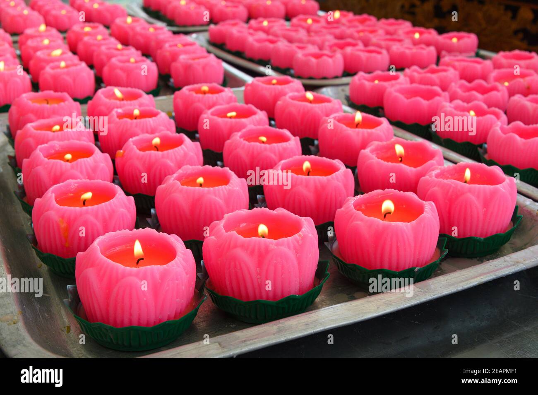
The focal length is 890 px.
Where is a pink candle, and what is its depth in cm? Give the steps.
Position in the image: (135, 278)
Opposite edges: (77, 282), (195, 274)
Apparent span = √((195 − 77)² + (282 − 274)²) = 118 px
Real span ≈ 7.0 cm
Depth = focal length × real span / apparent span = 890 × 7.0 / 118 = 52.8 cm
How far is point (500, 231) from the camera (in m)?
0.636
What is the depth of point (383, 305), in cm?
53.4
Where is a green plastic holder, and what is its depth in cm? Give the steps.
Position in the image: (134, 331)
Opposite edges: (78, 324), (186, 329)
Apparent span = √((186 − 78)² + (329 − 324)²) = 108 px
Real span ≈ 6.4 cm
Depth = focal length × real span / apparent span = 890 × 6.4 / 108 = 52.7 cm
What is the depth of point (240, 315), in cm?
55.7
